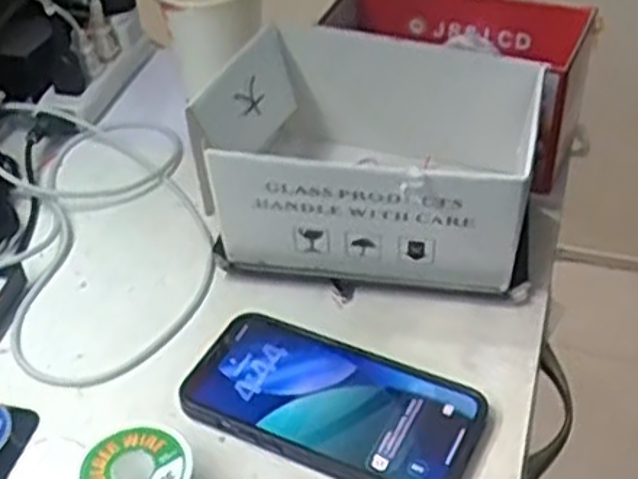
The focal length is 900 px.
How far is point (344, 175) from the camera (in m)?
0.499
